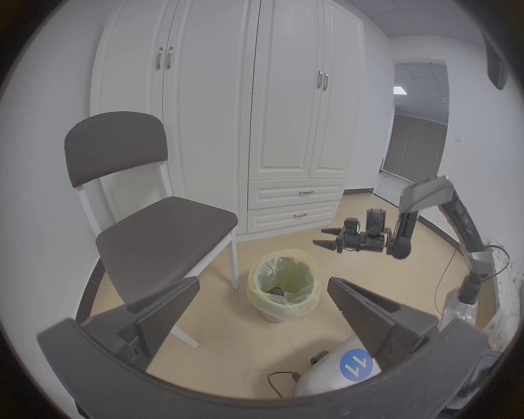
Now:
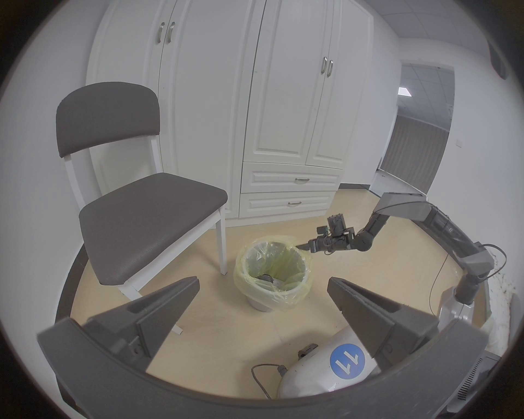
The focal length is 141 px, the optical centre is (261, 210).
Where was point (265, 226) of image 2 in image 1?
[273, 239]
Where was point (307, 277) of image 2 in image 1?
[316, 289]
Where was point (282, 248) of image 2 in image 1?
[290, 263]
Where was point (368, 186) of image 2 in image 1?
[372, 190]
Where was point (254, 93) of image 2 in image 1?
[254, 114]
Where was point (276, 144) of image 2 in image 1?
[278, 161]
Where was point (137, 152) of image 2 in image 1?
[147, 177]
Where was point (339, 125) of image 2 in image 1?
[338, 136]
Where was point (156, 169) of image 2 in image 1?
[166, 193]
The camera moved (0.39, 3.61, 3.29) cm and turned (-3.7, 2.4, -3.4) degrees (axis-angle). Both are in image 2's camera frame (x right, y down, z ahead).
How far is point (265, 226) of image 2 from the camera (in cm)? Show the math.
In image 1: (273, 239)
Lens distortion: small
Without the rotation = (273, 239) rotated by (3.7, -2.4, 3.4) degrees = (266, 230)
Disparity in y = 230 - 226 = 4 px, too small to triangulate
Depth by eye: about 100.0 cm
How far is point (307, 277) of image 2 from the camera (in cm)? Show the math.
In image 1: (316, 289)
Lens distortion: too large to triangulate
Depth by eye: about 42.8 cm
